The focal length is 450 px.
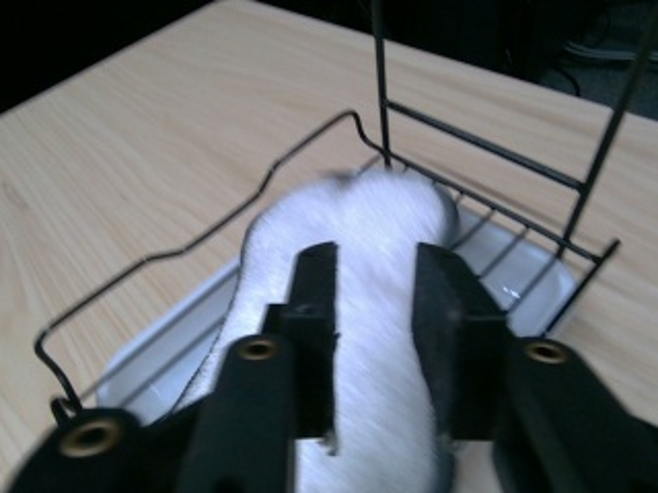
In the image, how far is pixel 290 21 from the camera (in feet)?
1.472

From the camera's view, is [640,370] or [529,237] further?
[529,237]

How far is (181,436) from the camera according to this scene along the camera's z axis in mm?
63

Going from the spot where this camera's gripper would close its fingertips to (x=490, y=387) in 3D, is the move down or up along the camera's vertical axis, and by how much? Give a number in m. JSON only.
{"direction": "down", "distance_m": 0.017}

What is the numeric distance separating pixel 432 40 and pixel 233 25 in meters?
0.959

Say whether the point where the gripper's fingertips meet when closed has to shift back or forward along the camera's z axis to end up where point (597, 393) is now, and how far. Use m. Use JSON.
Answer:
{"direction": "back", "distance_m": 0.053}

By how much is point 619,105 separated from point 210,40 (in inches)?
16.06

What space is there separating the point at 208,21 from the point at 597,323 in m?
0.470

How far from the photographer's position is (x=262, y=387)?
0.060m

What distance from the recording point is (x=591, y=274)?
0.526ft

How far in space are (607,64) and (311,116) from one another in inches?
57.24

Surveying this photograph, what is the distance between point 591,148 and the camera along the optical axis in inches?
10.59

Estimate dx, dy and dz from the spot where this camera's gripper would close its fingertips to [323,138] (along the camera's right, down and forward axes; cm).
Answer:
(-1.3, -8.3, 20.4)

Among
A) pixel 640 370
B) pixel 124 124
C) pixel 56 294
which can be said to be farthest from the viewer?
pixel 124 124

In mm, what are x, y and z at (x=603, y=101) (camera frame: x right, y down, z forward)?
(796, -420, 1283)

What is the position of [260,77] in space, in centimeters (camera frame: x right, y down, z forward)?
(-6.0, -14.8, 38.9)

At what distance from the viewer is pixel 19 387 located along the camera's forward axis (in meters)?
0.232

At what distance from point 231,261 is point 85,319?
9.1 cm

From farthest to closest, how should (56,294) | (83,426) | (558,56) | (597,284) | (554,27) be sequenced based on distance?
(558,56) > (554,27) > (56,294) > (597,284) > (83,426)

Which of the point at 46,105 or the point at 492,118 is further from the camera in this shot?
the point at 46,105

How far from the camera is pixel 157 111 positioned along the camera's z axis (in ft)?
1.254

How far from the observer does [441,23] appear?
3.973ft

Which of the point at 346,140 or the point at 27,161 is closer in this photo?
the point at 346,140

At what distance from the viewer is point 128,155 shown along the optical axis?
0.348 m

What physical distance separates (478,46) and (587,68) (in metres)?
0.456

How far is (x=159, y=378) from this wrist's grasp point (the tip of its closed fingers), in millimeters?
134

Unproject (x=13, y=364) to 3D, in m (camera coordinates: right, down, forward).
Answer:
(-0.172, 0.065, 0.242)
